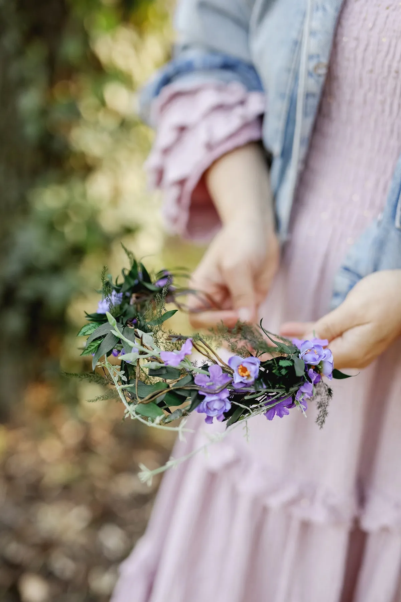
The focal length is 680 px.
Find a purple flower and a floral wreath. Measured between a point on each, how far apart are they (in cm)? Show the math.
Purple flower: pixel (215, 406), depth ≈ 50.8 cm
Floral wreath: pixel (186, 380), depth ≈ 51.9 cm
Offset in the image plane ≈ 2.8 cm
Depth offset = 51.9 − 50.8 = 1.1 cm
Straight-line distance = √(offset in the image plane² + depth offset²) = √(2.8² + 1.1²) = 3.0 cm
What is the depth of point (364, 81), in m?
0.660
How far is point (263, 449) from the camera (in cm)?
74.6
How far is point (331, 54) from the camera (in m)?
0.674
